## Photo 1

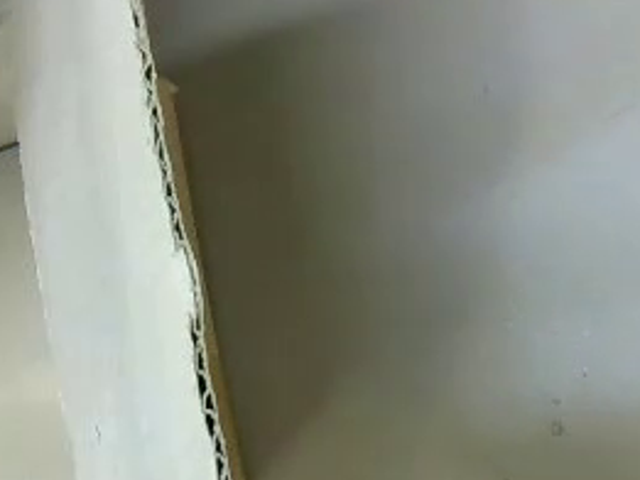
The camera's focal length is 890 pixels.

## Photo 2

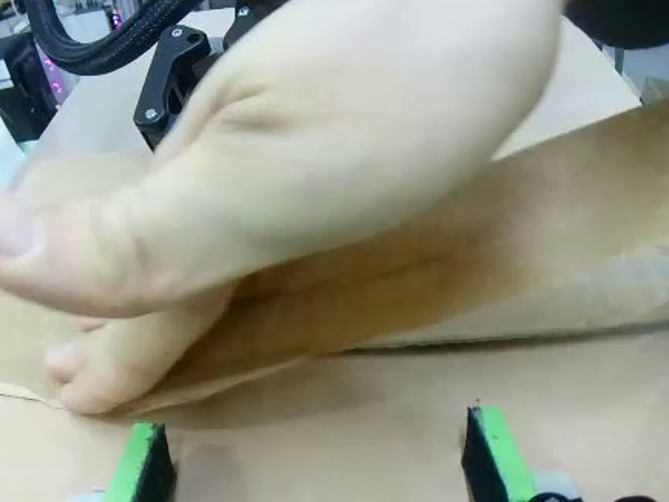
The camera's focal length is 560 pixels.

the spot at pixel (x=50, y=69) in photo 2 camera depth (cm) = 190.8
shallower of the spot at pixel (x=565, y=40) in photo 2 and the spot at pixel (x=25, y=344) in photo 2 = spot at pixel (x=25, y=344) in photo 2
